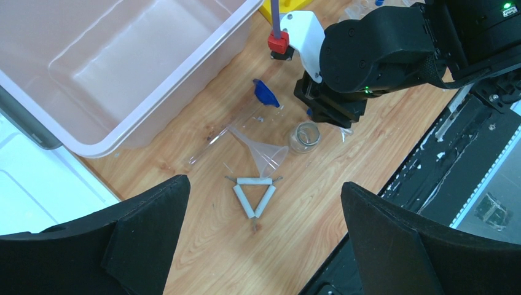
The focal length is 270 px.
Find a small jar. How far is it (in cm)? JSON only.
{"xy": [305, 135], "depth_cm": 36.9}
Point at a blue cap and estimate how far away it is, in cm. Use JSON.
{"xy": [265, 95], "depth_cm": 39.7}
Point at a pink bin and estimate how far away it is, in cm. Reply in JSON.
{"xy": [109, 61], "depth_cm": 42.6}
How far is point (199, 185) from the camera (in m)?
0.416
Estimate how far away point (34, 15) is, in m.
0.324
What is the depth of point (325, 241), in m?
0.419
